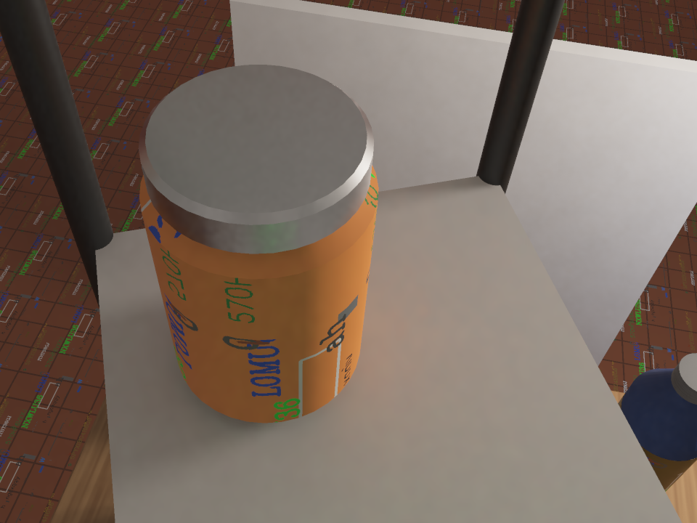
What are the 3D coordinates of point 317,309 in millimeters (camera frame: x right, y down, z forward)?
(-9, 13, 212)

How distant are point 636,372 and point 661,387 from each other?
1.13 m

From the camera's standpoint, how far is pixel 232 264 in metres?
0.19

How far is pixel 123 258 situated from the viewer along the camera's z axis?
305 millimetres

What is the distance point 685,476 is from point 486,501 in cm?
40.8

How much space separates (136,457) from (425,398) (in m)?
0.10

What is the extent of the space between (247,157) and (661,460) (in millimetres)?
417

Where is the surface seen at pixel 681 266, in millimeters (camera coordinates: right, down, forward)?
(766, 11, 1722)

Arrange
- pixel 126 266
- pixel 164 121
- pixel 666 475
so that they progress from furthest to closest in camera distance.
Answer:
pixel 666 475 → pixel 126 266 → pixel 164 121

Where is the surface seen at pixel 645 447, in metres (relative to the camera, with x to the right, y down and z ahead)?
(0.198, 0.123, 0.497)

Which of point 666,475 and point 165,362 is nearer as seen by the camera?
point 165,362

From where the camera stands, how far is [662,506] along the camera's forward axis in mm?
251

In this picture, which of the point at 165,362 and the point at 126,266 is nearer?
the point at 165,362

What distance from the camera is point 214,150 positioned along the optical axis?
19.3cm

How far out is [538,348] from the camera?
288mm

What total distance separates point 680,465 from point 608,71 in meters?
0.42

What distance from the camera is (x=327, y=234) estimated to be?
0.19 metres

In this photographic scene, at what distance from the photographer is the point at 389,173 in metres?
0.93

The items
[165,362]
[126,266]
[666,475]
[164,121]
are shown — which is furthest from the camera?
[666,475]

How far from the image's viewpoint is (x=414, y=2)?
234.7 centimetres

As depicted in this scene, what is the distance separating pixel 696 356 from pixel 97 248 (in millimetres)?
371

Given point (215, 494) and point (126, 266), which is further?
point (126, 266)

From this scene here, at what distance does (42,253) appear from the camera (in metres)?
1.65
